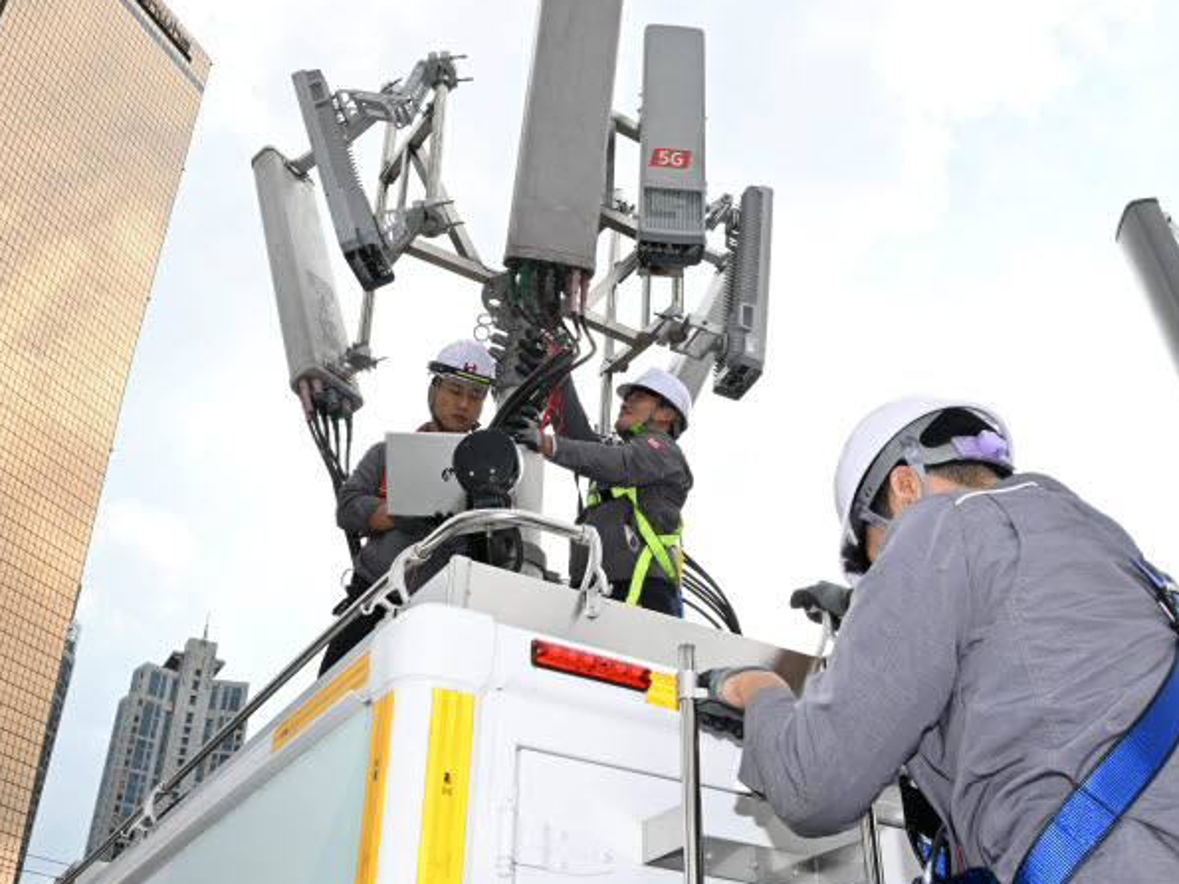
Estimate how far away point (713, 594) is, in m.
5.883
